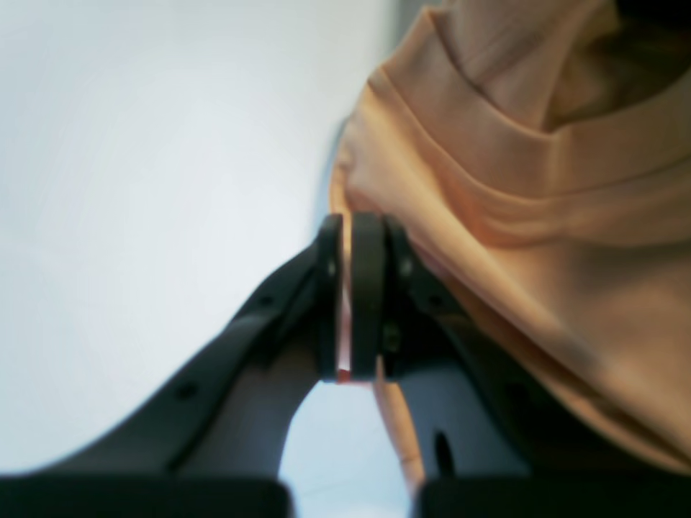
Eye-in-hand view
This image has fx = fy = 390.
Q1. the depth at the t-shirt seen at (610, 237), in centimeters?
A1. ~14.2cm

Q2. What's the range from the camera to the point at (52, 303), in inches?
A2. ~6.4in

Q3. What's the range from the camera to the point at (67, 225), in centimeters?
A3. ~16.3cm

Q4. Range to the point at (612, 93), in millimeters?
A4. ~145mm

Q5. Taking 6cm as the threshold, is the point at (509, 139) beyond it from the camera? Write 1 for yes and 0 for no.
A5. 1

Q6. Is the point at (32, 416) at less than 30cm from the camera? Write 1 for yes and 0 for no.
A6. 1

